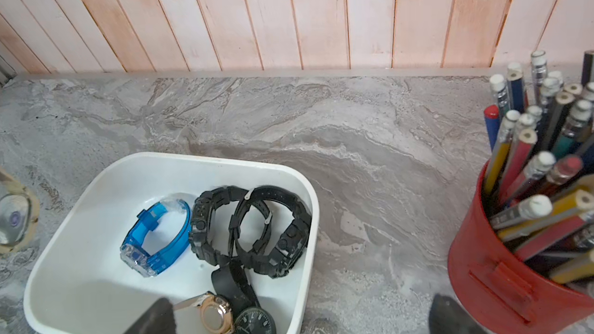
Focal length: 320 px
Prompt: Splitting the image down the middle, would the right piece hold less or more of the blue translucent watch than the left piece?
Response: less

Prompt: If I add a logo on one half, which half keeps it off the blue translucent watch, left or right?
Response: right

